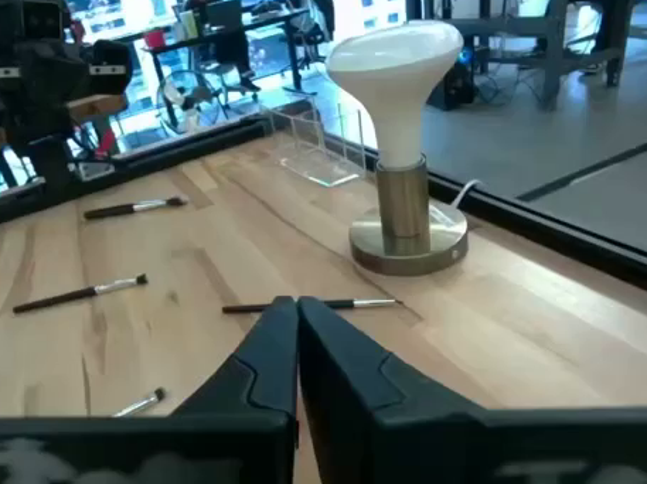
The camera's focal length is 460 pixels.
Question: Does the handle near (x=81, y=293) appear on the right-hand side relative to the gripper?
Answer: no

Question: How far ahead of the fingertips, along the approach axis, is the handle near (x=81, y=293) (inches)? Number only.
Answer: 11.7

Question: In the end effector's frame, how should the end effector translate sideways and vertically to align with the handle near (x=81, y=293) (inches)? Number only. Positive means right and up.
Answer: [-7.1, -5.7]

